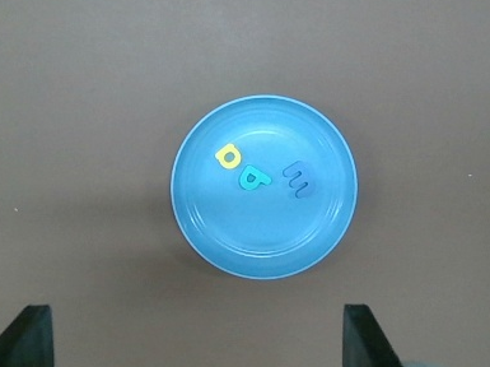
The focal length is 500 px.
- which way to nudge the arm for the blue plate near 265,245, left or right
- right
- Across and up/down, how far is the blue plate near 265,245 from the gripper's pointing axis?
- right: 1.9 inches and down: 3.9 inches
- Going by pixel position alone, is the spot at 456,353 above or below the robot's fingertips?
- below
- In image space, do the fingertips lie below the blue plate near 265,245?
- yes
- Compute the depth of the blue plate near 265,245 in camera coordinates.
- ~21.4 inches
